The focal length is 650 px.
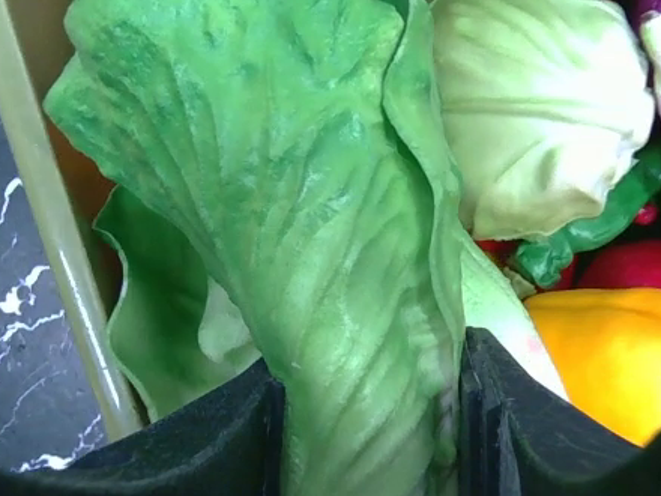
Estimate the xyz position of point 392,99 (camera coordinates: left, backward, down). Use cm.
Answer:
(-1.1, -11.2, -2.5)

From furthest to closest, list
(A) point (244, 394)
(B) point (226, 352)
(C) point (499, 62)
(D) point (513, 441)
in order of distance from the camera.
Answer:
(C) point (499, 62), (B) point (226, 352), (A) point (244, 394), (D) point (513, 441)

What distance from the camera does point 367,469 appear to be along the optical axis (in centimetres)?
11.1

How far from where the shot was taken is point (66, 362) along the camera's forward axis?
0.325 metres

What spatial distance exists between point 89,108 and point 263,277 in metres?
0.044

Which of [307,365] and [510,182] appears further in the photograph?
[510,182]

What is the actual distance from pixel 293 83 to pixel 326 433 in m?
0.059

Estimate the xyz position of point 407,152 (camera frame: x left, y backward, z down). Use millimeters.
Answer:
(-14, -116, -17)

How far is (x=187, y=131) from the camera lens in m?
0.110

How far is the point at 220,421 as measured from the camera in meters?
0.090

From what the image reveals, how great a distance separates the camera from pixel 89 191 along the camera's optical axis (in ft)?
0.529

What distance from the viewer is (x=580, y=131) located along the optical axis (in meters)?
0.202

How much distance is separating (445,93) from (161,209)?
0.119 meters

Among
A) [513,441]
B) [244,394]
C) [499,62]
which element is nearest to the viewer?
[513,441]

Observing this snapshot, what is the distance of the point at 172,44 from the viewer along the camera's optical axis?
0.108 metres

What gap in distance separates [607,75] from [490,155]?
0.150 feet

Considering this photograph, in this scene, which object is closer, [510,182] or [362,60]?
[362,60]

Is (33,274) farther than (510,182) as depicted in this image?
Yes

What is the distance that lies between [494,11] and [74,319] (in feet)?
0.503

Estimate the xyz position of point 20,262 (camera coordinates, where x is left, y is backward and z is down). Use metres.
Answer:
(0.139, -0.318, 0.007)

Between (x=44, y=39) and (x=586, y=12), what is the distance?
160 millimetres

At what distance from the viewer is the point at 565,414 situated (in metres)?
0.087

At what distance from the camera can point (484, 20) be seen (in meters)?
0.207
